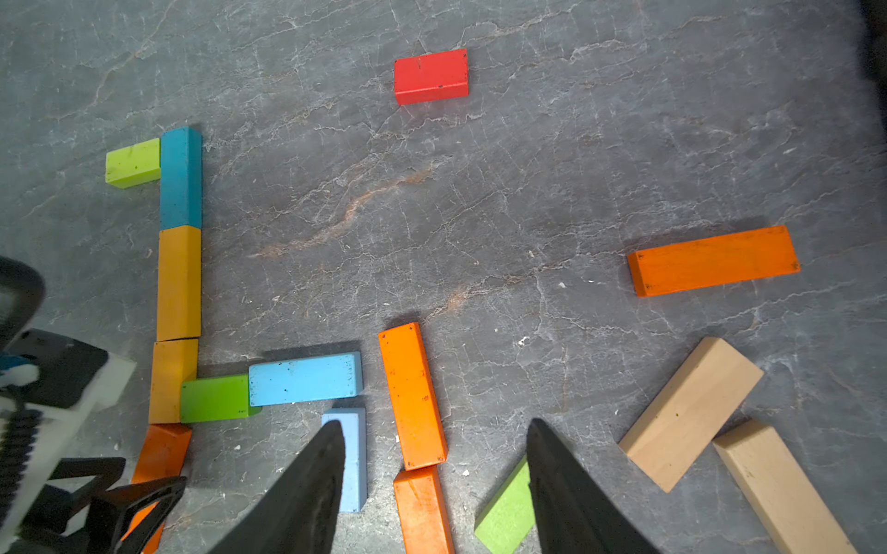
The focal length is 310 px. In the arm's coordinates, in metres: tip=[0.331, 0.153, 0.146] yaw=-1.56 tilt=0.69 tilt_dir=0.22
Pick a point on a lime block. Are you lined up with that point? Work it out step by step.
Lime block: pixel (132, 162)
Going straight down, the gripper lands at: (469, 383)
Error right in the image ≈ -0.313 m
Error up in the image ≈ 0.178 m
Image right, in the arm's axes = (cos(yaw), sin(yaw)) = (cos(-1.56), sin(-1.56)) = (0.011, -1.000)
Image up, in the arm's axes = (-sin(yaw), cos(yaw)) = (1.000, 0.011)
Move = error right * image right + error up * image up = -0.313 * (0.011, -1.000) + 0.178 * (1.000, 0.011) = (0.175, 0.315) m
Target = tip + move = (0.331, 0.153) + (0.175, 0.315) = (0.506, 0.468) m
Length of the move = sqrt(0.175^2 + 0.315^2) = 0.360 m
Lined up (within 0.02 m)? 0.360 >= 0.02, so no
